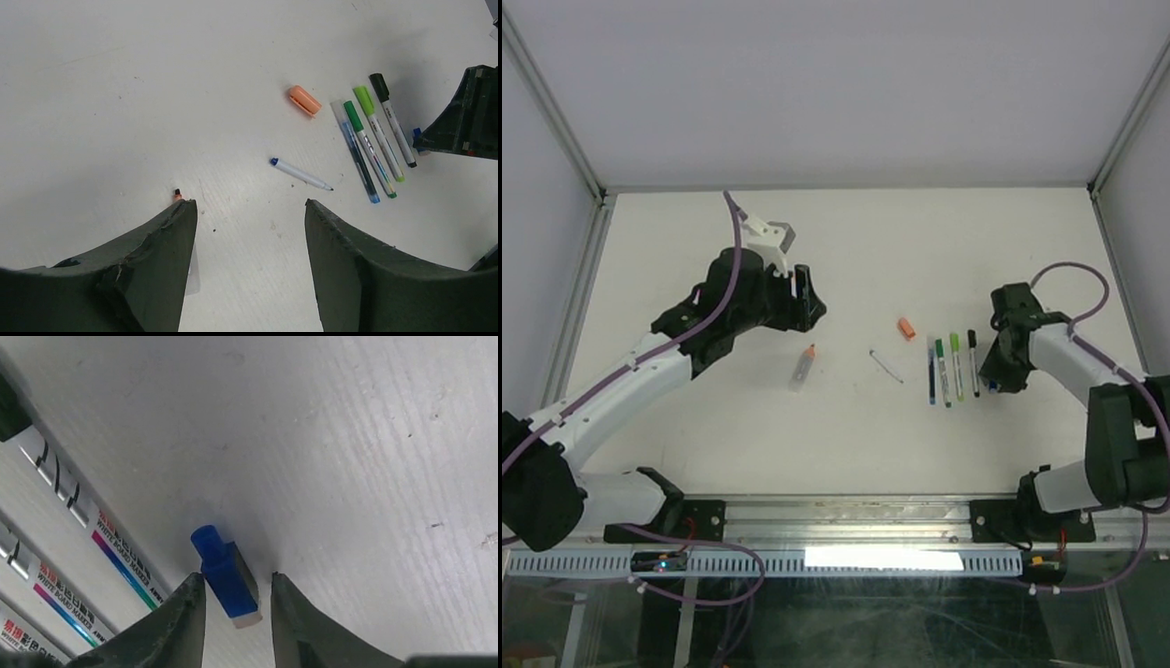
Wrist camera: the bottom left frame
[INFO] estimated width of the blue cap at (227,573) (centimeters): 1.4
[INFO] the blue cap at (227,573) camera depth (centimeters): 13.9
